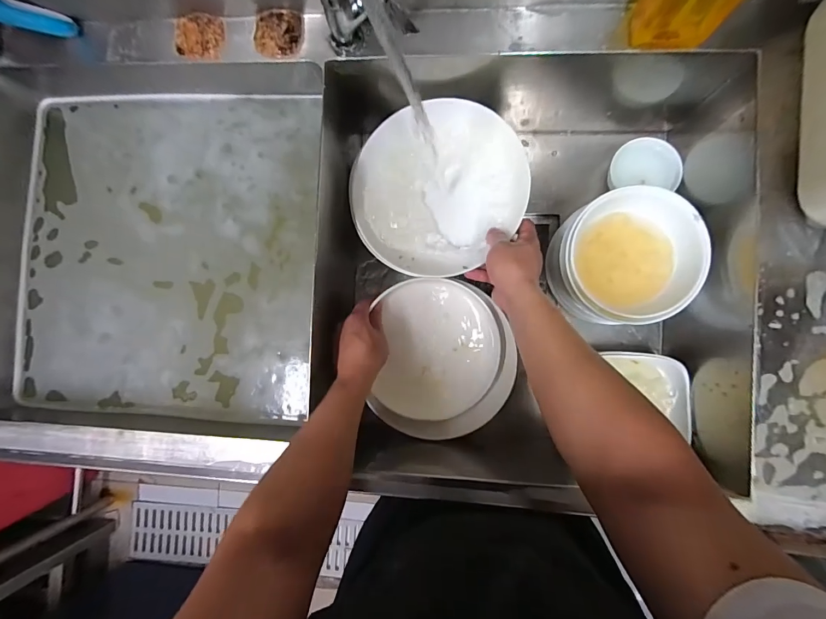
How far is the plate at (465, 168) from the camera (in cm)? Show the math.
Endpoints: (348, 187), (530, 187)
True size ≈ 27.5 cm
Apparent size = 530 - 348 = 182 px
Focal length ≈ 390 px
Distance = focal length · true size / apparent size = 390 · 27.5 / 182 = 58.9 cm
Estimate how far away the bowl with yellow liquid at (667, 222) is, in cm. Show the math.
Endpoints: (559, 256), (711, 255)
True size ≈ 21.7 cm
Apparent size = √((711 - 559)² + (256 - 255)²) = 152 px
Distance = focal length · true size / apparent size = 390 · 21.7 / 152 = 55.7 cm
